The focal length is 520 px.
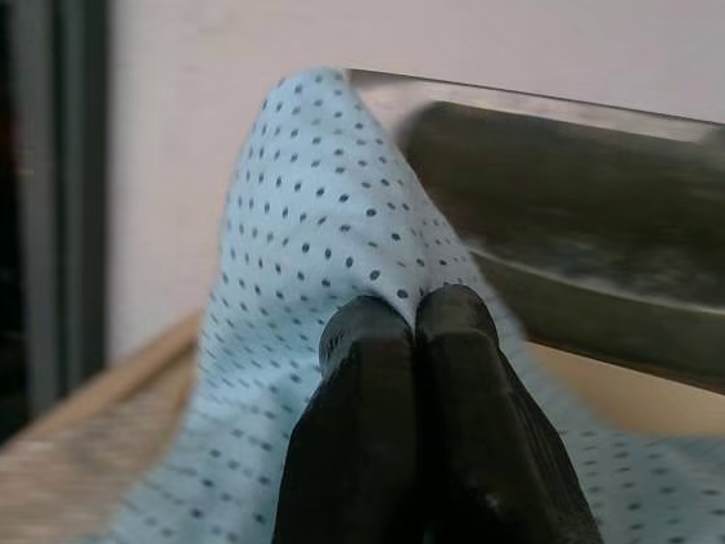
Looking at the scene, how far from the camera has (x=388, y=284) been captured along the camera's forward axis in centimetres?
8.6

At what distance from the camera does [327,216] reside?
0.328ft

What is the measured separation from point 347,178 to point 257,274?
0.029 m

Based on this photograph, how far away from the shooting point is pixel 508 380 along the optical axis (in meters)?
0.066

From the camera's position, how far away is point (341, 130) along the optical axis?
0.368 ft

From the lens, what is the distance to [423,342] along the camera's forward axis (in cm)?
7.4

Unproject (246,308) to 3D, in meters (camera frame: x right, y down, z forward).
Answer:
(-0.026, 0.008, 0.116)

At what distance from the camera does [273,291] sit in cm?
10.8

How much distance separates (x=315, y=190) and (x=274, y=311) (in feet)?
0.087

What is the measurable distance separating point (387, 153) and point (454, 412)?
0.066 m

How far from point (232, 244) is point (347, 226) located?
0.035 m

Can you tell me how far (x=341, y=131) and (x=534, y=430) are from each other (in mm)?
74

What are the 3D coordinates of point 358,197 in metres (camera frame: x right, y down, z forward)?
(-0.001, -0.014, 0.100)

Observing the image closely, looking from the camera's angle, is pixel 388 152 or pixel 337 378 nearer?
pixel 337 378

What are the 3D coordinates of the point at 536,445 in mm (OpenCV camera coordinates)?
(21, 21, 61)

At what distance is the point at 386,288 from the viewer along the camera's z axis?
86mm

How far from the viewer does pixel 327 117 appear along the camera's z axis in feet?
0.375

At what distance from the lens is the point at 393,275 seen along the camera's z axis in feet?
0.287
